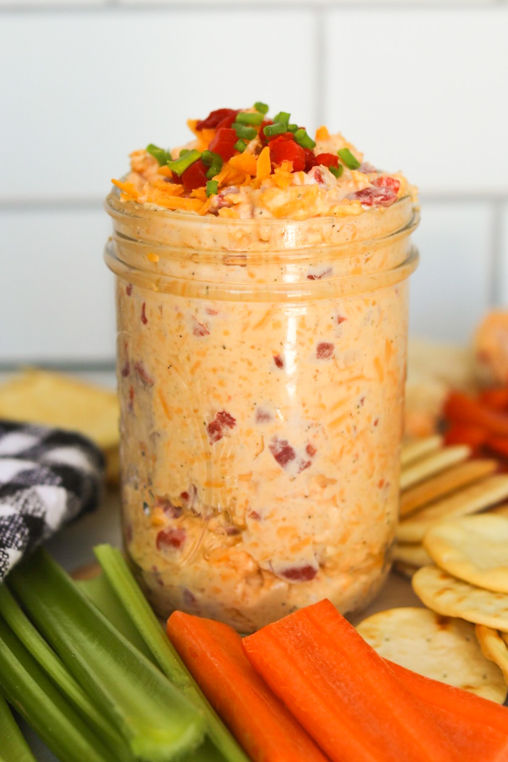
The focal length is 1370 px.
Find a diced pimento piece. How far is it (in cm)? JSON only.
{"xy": [374, 196], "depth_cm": 34.9}
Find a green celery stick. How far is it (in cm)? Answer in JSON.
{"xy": [113, 611], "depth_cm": 36.9}
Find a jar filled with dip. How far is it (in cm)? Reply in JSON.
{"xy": [258, 366], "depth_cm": 34.7}
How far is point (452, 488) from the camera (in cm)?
44.0
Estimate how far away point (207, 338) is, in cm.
34.7
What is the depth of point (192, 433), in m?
0.357
